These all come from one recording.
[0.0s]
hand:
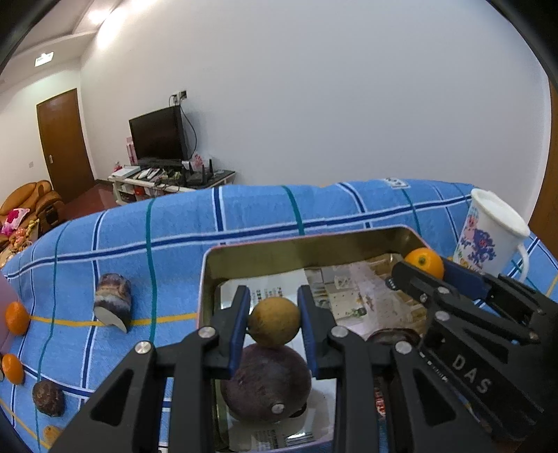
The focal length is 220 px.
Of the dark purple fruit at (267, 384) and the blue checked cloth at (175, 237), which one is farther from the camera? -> blue checked cloth
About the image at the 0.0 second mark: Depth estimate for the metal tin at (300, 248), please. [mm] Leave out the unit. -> 185
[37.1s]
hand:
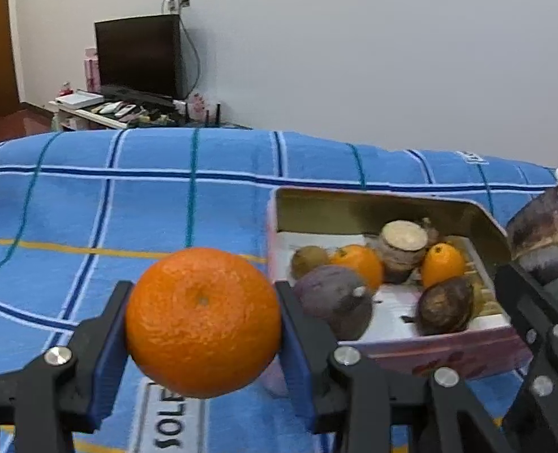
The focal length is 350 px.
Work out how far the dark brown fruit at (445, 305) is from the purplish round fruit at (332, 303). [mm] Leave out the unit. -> 84
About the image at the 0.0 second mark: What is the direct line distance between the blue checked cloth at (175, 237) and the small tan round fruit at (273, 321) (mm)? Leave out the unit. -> 147
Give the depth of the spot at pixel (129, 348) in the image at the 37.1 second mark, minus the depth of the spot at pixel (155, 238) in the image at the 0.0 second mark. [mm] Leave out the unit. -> -107
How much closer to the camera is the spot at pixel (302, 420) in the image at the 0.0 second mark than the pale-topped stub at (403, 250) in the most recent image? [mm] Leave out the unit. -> 140
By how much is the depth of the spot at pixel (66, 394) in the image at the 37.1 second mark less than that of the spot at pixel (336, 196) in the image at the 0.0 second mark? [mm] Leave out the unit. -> 169
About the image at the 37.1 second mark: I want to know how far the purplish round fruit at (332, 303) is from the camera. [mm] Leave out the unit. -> 176
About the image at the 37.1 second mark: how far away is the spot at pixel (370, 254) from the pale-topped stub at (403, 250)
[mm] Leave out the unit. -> 33
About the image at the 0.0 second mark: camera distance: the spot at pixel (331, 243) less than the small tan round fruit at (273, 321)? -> no
